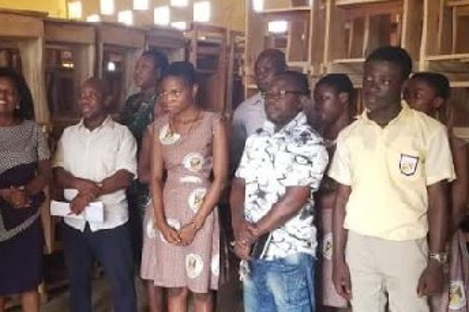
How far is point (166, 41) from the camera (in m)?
4.94
